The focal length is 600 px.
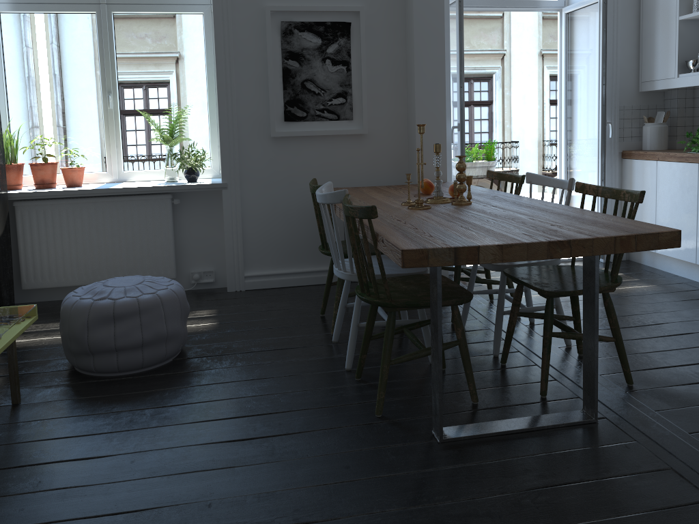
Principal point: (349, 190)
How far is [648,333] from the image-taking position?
314cm

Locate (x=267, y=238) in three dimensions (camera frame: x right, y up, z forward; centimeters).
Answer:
(-58, -34, 426)

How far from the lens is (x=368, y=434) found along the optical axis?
86.0 inches

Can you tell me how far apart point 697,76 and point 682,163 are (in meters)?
0.60

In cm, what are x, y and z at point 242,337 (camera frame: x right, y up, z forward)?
(-58, -80, 327)

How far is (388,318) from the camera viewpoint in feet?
7.69

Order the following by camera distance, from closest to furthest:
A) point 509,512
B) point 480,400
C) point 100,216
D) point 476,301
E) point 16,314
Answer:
point 509,512, point 480,400, point 476,301, point 100,216, point 16,314

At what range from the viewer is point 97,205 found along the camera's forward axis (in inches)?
159

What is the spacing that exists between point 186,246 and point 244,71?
1.30 m

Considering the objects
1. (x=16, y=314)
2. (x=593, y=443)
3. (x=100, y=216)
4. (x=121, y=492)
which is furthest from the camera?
(x=16, y=314)

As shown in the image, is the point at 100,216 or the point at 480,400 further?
the point at 100,216

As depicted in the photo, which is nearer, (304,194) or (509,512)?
(509,512)

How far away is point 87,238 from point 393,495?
2995 mm

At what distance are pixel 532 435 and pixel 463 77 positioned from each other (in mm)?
2763

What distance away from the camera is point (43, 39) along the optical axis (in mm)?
4318

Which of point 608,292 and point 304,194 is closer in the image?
point 608,292

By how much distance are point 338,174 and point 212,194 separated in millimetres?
904

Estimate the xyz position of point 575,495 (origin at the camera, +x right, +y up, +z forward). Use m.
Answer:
(0.67, -0.91, 1.79)

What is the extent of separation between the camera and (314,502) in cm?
179

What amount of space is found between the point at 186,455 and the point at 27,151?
3.13m

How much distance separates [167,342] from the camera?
288 centimetres

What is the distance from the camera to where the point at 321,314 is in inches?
142

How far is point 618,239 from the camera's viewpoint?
206 centimetres
